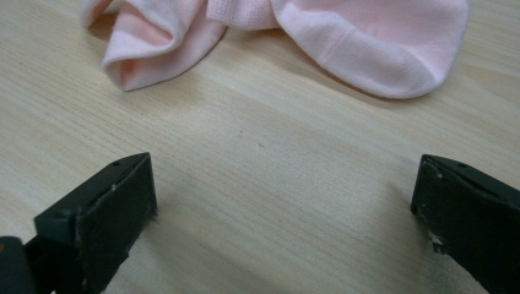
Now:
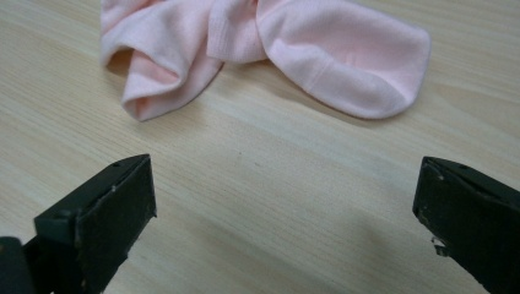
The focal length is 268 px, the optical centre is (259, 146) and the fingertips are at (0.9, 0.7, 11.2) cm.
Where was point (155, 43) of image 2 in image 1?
out of view
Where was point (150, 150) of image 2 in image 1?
[134, 124]
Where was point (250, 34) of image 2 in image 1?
out of view
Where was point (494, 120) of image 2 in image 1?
out of view
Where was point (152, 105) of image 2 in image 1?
[140, 73]
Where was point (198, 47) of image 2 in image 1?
[196, 9]
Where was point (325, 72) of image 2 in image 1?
[344, 42]
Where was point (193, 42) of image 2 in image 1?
[191, 2]
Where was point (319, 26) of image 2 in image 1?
out of view
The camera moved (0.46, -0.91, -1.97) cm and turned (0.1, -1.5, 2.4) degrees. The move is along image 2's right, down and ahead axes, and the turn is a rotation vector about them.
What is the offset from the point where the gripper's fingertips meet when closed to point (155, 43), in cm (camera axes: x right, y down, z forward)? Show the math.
Match in image 1: out of view, so can't triangulate
Depth by eye ≈ 13.2 cm
Right of the camera = (x - centre x) * depth / focal length = (155 - 259) * 13.2 / 268 = -5.1 cm
Down from the camera = (y - centre y) * depth / focal length = (43 - 146) * 13.2 / 268 = -5.1 cm
From the fingertips = (right, down, depth) - fingertips = (-5.1, -5.1, 13.2) - (0.9, 0.7, 11.2) = (-6.0, -5.8, 2.0) cm
Between the fingers? no
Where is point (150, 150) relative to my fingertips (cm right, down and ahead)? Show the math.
Match in image 1: (134, 124)
Lens distortion: small
Corrected for the turn = (134, 124) rotated by (-0.1, 1.5, -2.4) degrees = (142, 130)
Disparity in y = 130 - 150 = -20 px
Pixels from centre = 130 - 146 = -16 px
Depth = (focal length * move down - pixels from centre * move ahead) / disparity = (268 * (-0.91) - (-16) * (-1.97)) / (-20) = (-243.88 - 31.52) / (-20) = -275.4 / (-20) = 13.8 cm
Right of the camera = (x - centre x) * depth / focal length = (150 - 259) * 13.8 / 268 = -5.6 cm
Down from the camera = (y - centre y) * depth / focal length = (150 - 146) * 13.8 / 268 = 0.2 cm
From the fingertips = (right, down, depth) - fingertips = (-5.6, 0.2, 13.8) - (0.9, 0.7, 11.2) = (-6.5, -0.5, 2.6) cm
Between the fingers? no
